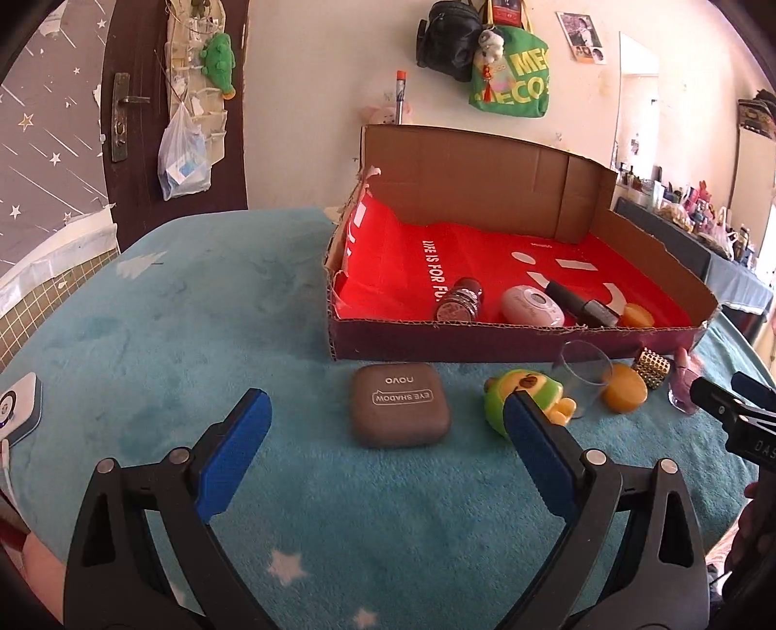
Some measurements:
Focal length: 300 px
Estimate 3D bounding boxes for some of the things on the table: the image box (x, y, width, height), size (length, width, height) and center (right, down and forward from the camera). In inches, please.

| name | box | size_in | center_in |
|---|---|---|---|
| brown eye shadow case | [351, 363, 100, 85] | [1.8, 1.6, 0.7] | [0.2, 1.9, 5.7] |

